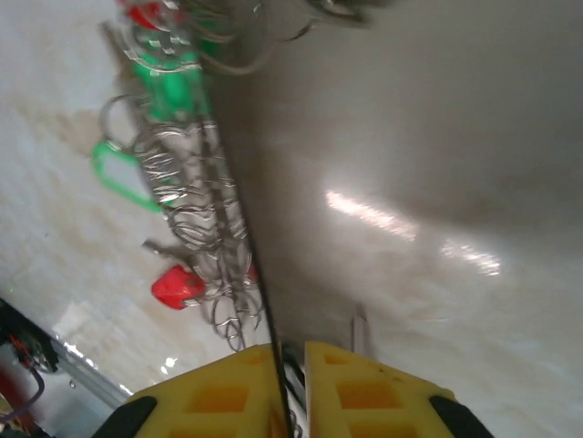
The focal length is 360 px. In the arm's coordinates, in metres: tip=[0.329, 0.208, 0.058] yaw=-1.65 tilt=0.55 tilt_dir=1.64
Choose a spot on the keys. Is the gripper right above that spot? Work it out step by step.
Keys: at (175, 287)
Spot straight below the gripper: (360, 266)
Error right in the picture ≈ -0.098 m
Error up in the picture ≈ -0.049 m
Picture right, in the arm's axes = (cos(yaw), sin(yaw)) = (cos(-1.65), sin(-1.65)) = (-0.079, -0.997)
Picture up, in the arm's axes = (-sin(yaw), cos(yaw)) = (0.997, -0.079)
Move = error right · picture right + error up · picture up = -0.098 · (-0.079, -0.997) + (-0.049) · (0.997, -0.079) = (-0.041, 0.102) m
Goal = tip + move = (0.329, 0.208) + (-0.041, 0.102) = (0.288, 0.310) m
Distance to move = √((-0.041)² + 0.102²) = 0.110 m
Lined up (within 0.02 m)? 0.110 ≥ 0.02, so no
